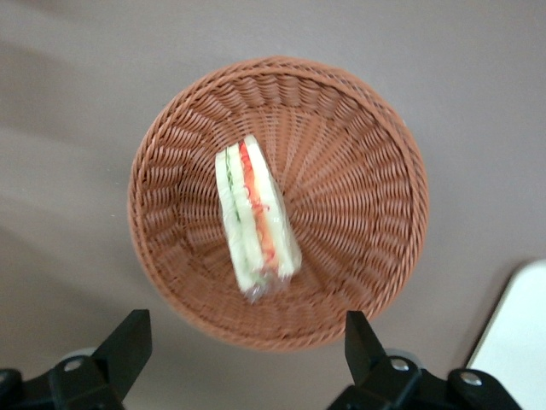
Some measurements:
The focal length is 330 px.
Query: Now find how far the reddish-brown wicker basket at (358, 170) is from the sandwich at (252, 219). [cm]
Result: 14.0 cm
Query: Now find how far point (350, 344) is from point (298, 170). [cm]
Result: 23.7 cm
Query: Now find how far point (237, 377) is from point (287, 361). [cm]
Result: 6.8 cm
Query: Now find how far point (76, 336) is from point (473, 188). [cm]
Result: 51.3 cm
Query: what depth is the sandwich at (252, 219) at
[cm]
Result: 28.1 cm
Query: Estimate the distance between the camera and the reddish-brown wicker basket at (358, 170). [cm]
Result: 35.4 cm
Query: In this image, is point (237, 377) over 100 cm away from the camera?
Result: nope
Query: Distance of point (298, 170) from the lens? [cm]
Result: 35.2 cm
